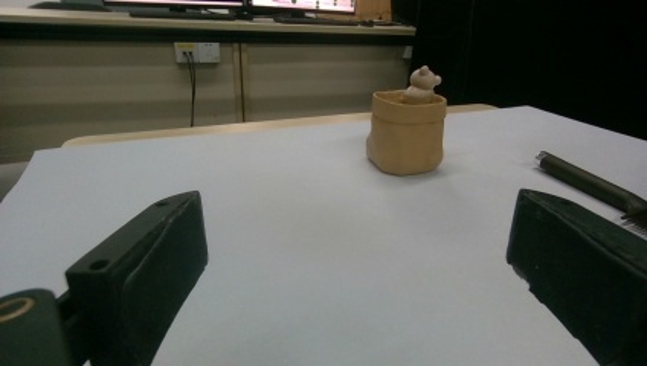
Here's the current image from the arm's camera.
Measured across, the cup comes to 7.7 cm.
